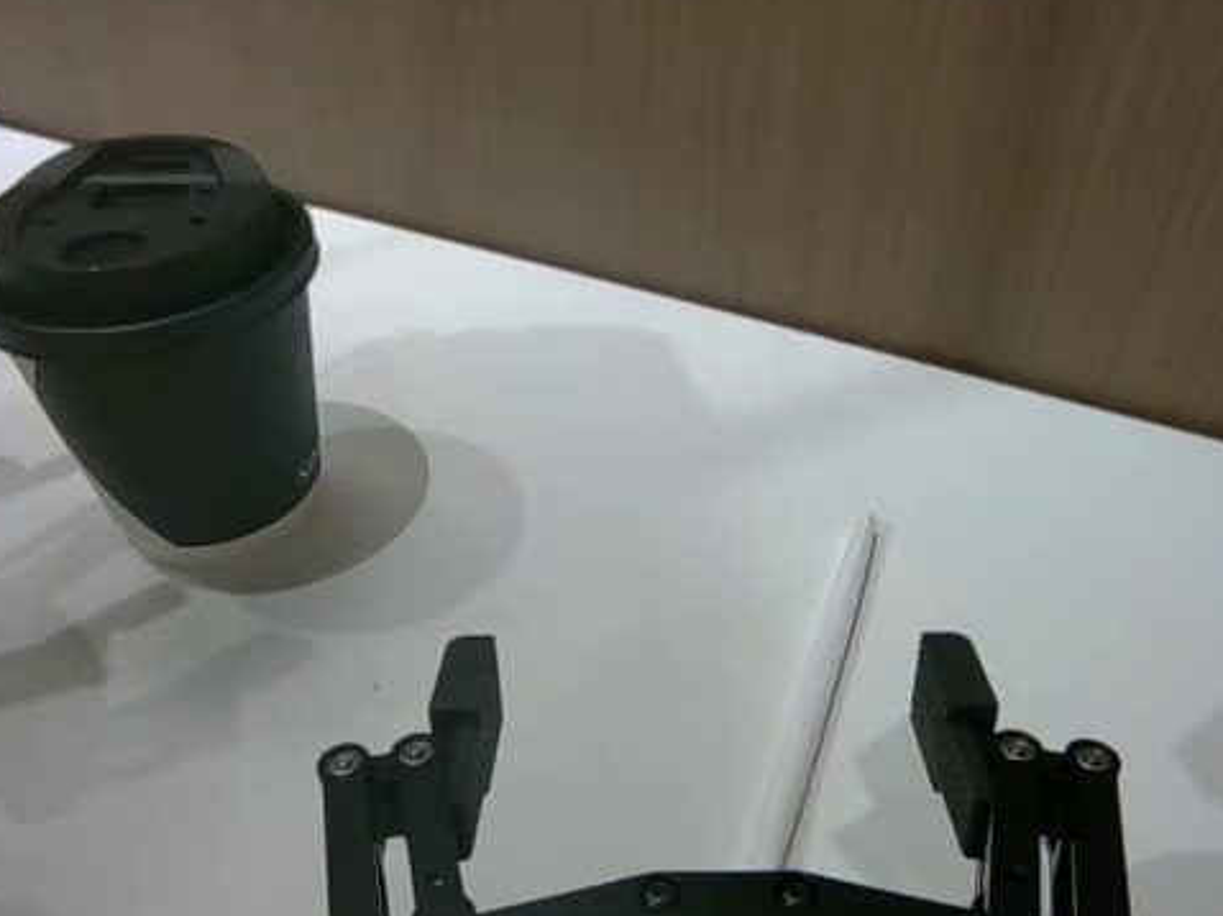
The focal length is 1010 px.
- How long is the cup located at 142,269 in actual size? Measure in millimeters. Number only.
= 120
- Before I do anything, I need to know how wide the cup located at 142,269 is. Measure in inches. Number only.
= 3.3
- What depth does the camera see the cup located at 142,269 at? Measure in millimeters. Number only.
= 241
